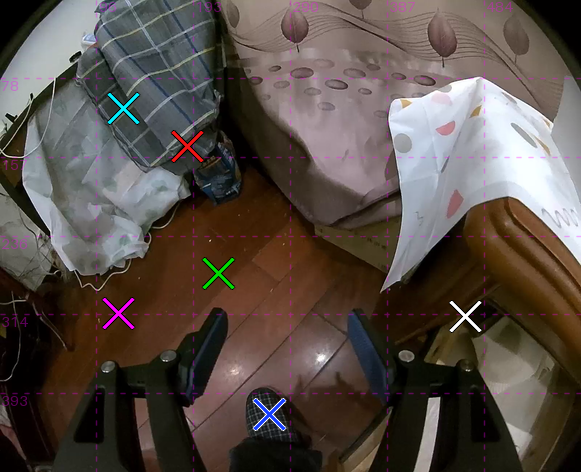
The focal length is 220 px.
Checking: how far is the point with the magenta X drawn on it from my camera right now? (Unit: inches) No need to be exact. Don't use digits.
twenty-four inches

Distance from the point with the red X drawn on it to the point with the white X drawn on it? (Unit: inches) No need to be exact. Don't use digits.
twenty-eight inches

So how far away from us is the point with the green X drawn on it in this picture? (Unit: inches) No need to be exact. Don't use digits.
twenty-five inches

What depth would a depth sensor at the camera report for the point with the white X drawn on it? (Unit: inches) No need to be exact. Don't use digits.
seven inches

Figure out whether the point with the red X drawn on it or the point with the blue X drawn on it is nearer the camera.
the point with the blue X drawn on it

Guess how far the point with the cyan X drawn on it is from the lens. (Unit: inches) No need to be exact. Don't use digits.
seventeen inches

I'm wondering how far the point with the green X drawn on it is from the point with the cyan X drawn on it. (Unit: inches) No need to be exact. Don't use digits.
twenty-four inches

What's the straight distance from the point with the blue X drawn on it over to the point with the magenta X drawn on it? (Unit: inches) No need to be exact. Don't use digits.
twenty-five inches

